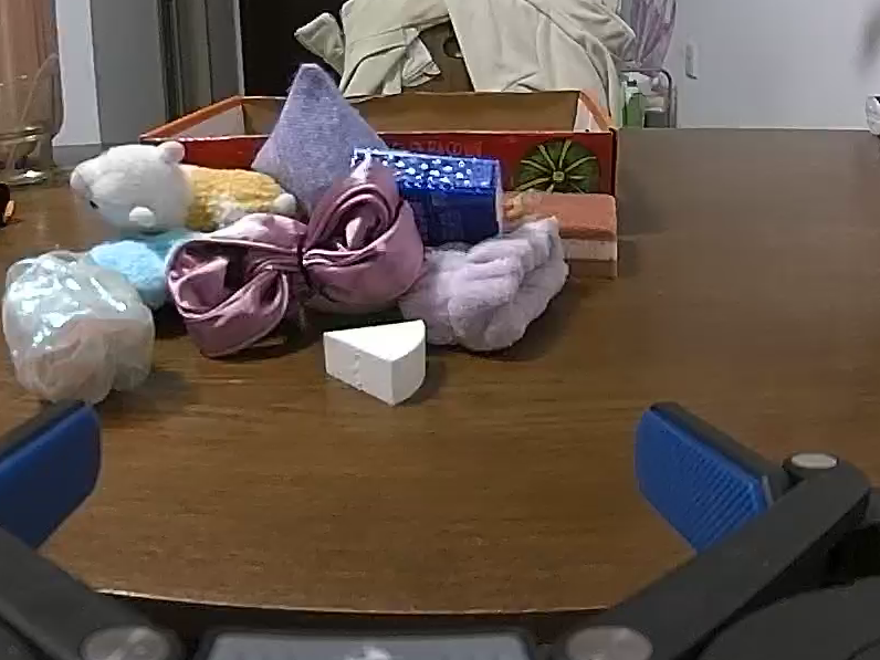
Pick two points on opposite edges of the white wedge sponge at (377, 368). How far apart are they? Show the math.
Real size ≈ 3.3 cm
Edge pixels: (372, 326), (381, 402)
Size in pixels = √((381 - 372)² + (402 - 326)²) = 77 px
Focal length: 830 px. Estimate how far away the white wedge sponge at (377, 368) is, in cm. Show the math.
Depth = focal length · real size / size in pixels = 830 · 3.3 / 77 = 35.6 cm
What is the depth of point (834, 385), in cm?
31.0
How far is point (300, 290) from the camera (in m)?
0.397
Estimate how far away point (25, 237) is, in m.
0.590
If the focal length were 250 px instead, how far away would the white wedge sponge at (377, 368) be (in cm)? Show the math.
Depth = focal length · real size / size in pixels = 250 · 3.3 / 77 = 10.7 cm
